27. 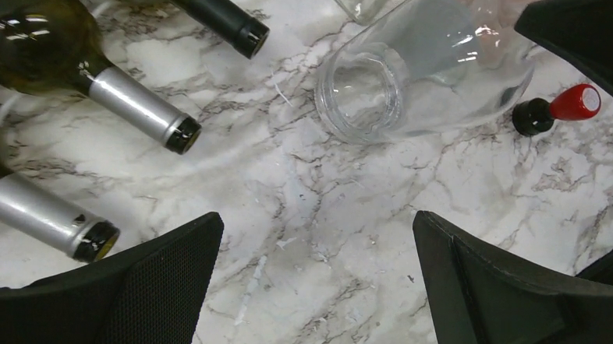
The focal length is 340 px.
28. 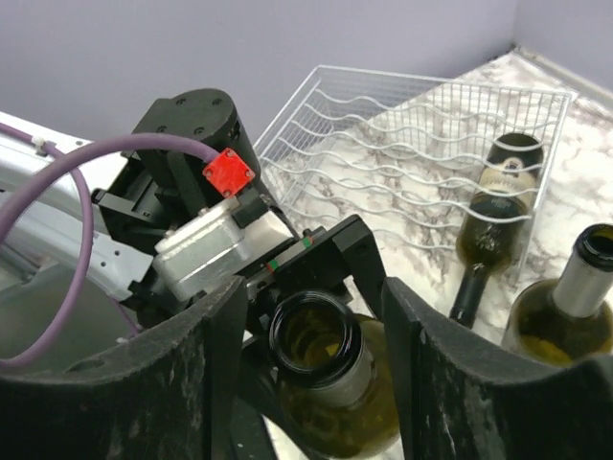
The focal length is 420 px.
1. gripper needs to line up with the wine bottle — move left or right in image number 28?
right
